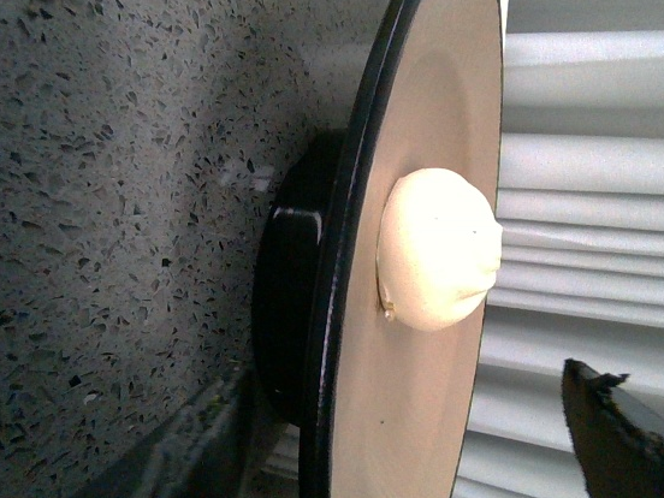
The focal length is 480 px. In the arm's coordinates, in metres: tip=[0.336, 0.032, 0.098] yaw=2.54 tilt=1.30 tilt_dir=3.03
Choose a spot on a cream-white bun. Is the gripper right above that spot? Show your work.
Cream-white bun: at (439, 247)
Where the gripper would land: (202, 352)
Error right in the picture ≈ 0.051 m
Error up in the picture ≈ 0.026 m
Picture right, in the arm's axes = (cos(yaw), sin(yaw)) = (cos(2.54), sin(2.54)) = (-0.824, 0.566)
Picture up, in the arm's axes = (-sin(yaw), cos(yaw)) = (-0.566, -0.824)
Move = error right · picture right + error up · picture up = 0.051 · (-0.824, 0.566) + 0.026 · (-0.566, -0.824) = (-0.057, 0.007) m
Target = tip + move = (0.336, 0.032) + (-0.057, 0.007) = (0.279, 0.039) m
Length of the move = √((-0.057)² + 0.007²) = 0.057 m
Lined up (within 0.02 m)? 0.057 ≥ 0.02, so no
